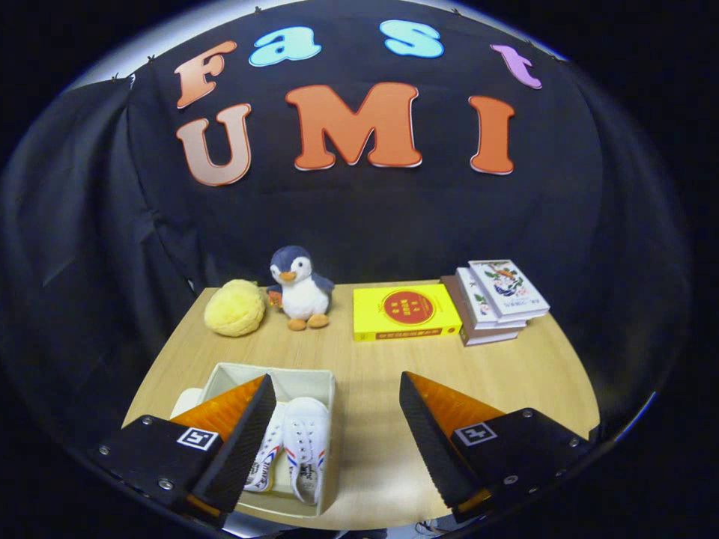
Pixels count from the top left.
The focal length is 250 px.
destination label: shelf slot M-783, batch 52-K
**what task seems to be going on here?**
the gripper seems to be handling a pair of white shoes at an open box.

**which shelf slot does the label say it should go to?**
slot M-783

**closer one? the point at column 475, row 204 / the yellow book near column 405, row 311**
yellow book near column 405, row 311

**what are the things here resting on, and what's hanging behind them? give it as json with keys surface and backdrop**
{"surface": "light wooden tabletop", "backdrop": "black cloth"}

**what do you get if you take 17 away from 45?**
taking 17 away from 45 leaves 28.

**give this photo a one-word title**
tabletop

